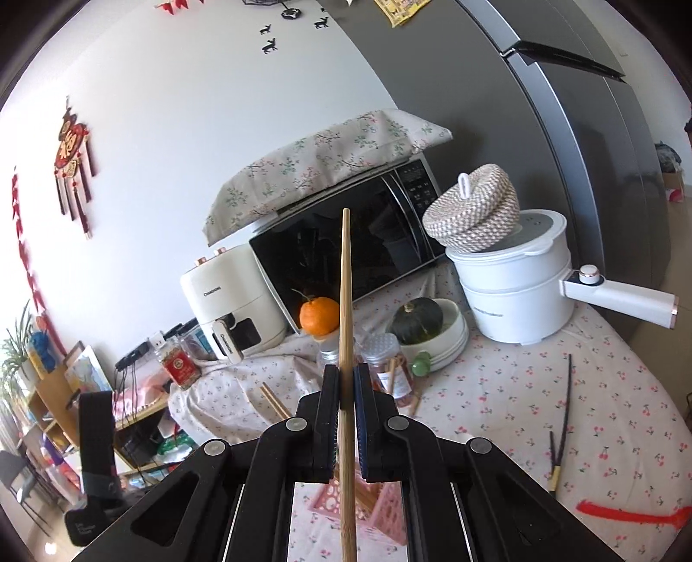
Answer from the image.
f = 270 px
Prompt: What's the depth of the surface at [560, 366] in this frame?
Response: 30.4 centimeters

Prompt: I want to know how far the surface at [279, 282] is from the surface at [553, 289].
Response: 53.8 centimeters

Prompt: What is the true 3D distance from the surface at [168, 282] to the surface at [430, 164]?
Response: 97.4 centimeters

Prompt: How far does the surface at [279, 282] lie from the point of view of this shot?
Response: 58.2 centimeters

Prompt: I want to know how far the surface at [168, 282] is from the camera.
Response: 84.0 centimeters

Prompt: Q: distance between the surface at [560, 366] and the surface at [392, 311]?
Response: 43.0 centimeters

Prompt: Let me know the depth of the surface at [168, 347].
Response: 66.7 centimeters

